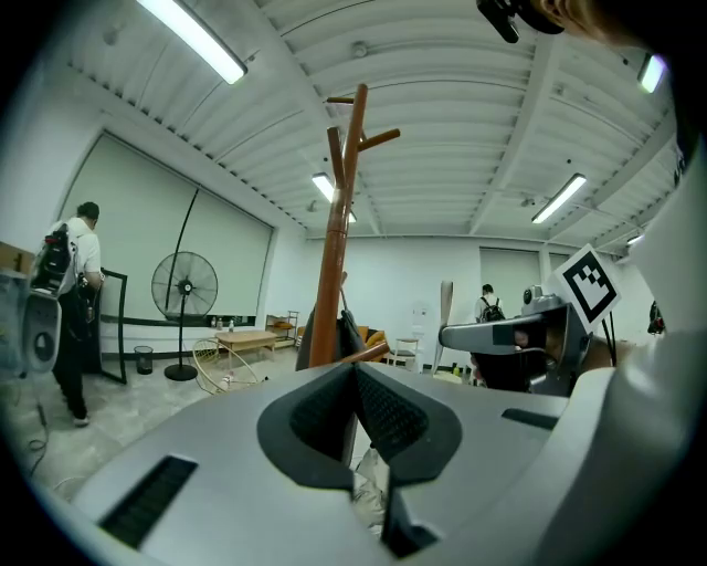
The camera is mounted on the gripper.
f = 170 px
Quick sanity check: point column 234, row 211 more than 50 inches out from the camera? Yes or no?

yes

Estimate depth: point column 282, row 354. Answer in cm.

Estimated at 354.4 centimetres.

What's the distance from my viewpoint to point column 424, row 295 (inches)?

I'd estimate 147.5 inches.

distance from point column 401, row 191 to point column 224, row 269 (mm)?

I get 3986 millimetres.

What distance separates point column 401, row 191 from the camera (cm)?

Looks like 290.8 centimetres.

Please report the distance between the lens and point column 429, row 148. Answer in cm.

About 185.6 centimetres from the camera.

